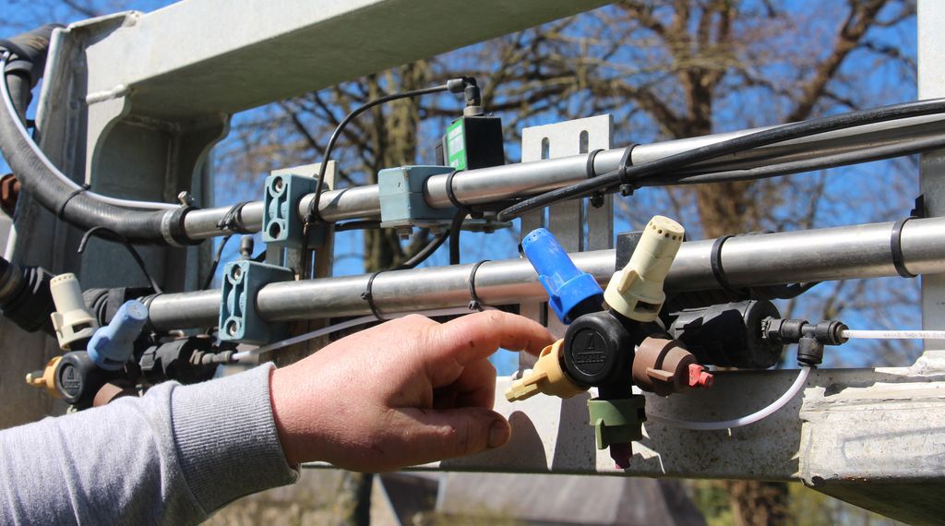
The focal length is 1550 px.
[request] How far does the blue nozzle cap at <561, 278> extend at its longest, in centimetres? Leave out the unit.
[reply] 7.5
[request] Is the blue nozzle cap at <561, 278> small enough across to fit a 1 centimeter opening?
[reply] nope
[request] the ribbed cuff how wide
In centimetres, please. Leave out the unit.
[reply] 8.7
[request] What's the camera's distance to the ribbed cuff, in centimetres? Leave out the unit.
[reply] 111.6
